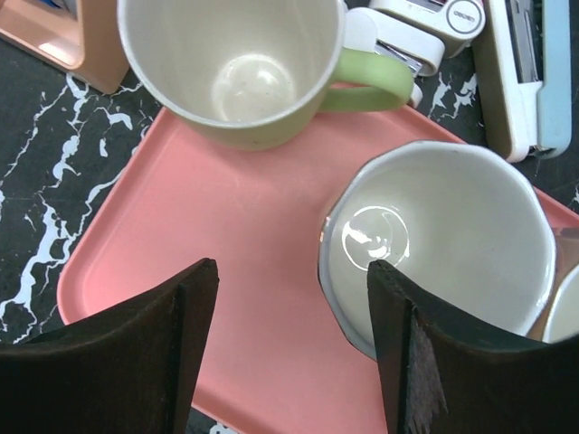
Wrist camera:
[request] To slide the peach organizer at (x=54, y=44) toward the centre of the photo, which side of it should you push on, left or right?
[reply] left
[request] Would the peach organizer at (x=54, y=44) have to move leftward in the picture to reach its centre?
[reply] no
